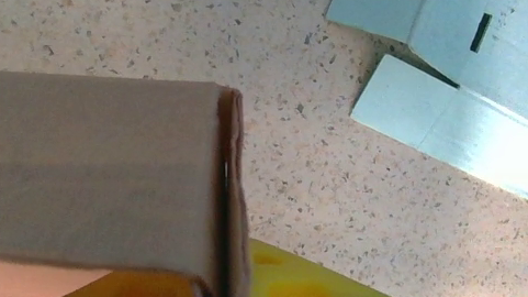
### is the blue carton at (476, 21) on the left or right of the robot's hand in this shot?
Right

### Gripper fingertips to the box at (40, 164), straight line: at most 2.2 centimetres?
No

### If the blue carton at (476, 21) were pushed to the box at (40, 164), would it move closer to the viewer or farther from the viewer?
Closer

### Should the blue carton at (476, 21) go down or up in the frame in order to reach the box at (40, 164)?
Down

